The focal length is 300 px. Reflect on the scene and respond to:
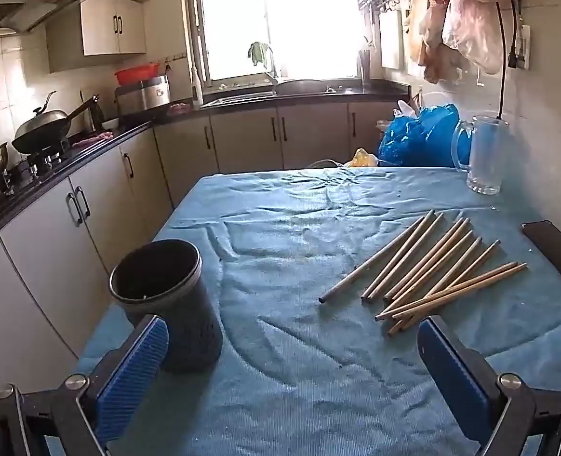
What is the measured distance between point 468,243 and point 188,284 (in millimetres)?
380

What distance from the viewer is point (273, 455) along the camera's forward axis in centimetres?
17.2

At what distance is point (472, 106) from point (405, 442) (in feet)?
3.29

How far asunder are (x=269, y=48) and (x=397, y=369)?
1926 millimetres

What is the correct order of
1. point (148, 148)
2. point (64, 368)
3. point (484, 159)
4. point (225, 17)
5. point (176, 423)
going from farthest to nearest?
point (225, 17)
point (148, 148)
point (64, 368)
point (484, 159)
point (176, 423)

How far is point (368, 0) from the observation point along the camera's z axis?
4.412 feet

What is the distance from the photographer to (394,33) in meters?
1.31

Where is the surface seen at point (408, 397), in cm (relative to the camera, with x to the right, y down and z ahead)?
(10.6, 14.2, 20.0)

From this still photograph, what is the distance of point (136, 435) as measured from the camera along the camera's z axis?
0.598 feet

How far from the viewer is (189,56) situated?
1811mm

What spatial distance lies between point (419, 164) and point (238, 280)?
0.70 m

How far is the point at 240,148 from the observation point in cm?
159.4

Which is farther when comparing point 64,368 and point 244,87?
point 244,87

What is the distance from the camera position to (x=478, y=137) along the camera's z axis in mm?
478

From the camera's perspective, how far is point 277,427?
0.19 metres

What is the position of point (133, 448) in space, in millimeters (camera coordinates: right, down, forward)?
(-124, 179, 170)

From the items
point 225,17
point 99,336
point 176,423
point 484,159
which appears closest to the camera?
point 176,423

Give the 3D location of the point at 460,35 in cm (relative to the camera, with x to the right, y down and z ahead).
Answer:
(48.5, -53.1, 56.8)

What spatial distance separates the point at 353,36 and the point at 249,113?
1.03 m

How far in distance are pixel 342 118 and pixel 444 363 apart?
154.3 centimetres

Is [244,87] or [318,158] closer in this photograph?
[318,158]

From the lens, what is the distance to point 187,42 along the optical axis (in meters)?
1.75
